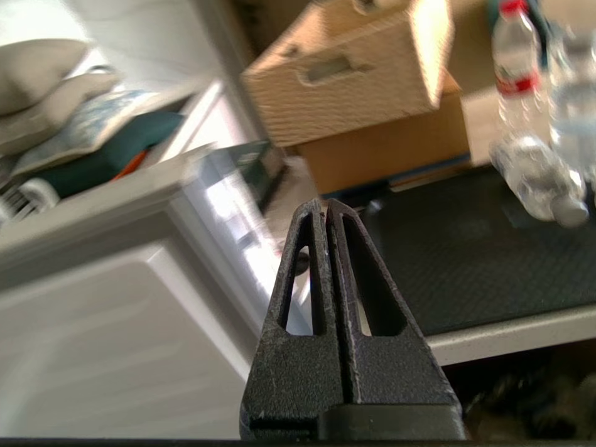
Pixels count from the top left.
<question>Which has more distance from the camera: point (x=142, y=148) or the black-topped table at (x=514, y=250)?</question>
<answer>point (x=142, y=148)</answer>
<question>What's the z-distance of point (x=571, y=250) from the camera (centimeters)? Number only.</question>
<answer>49.7</answer>
<question>What's the depth to point (x=70, y=123) (centimeters)? Number only.</question>
<answer>127.8</answer>
<question>Depth of point (x=564, y=174) from the viewer (centimeters)? Number only.</question>
<answer>51.3</answer>
<question>Please report the distance between the lens and point (x=573, y=198). Use centimeters. Number only.</question>
<answer>50.7</answer>
<question>At what distance from the camera does point (x=233, y=80) appear (centimeters)? Number only.</question>
<answer>218.9</answer>
